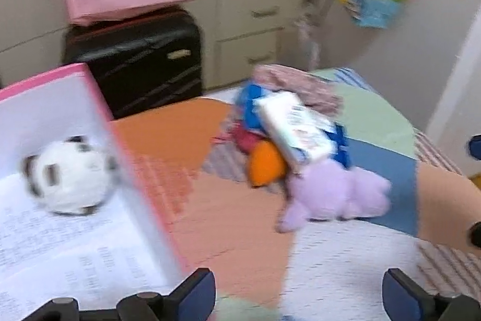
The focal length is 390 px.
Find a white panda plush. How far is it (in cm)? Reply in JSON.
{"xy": [66, 181], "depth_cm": 29.5}
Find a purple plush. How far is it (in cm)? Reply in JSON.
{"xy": [332, 197], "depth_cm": 36.3}
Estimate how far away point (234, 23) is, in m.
1.18
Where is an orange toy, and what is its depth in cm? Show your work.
Position in the image: (267, 165)
Edges: (254, 146), (272, 183)
Size in pixels = √((272 − 254)² + (183 − 146)²) = 41 px
Physical size ≈ 4.2 cm
Distance from the camera = focal length × physical size / size in pixels = 390 × 4.2 / 41 = 40.0 cm
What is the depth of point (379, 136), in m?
0.48
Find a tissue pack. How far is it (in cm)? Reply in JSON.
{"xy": [298, 126], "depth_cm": 37.5}
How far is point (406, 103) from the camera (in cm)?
105.5
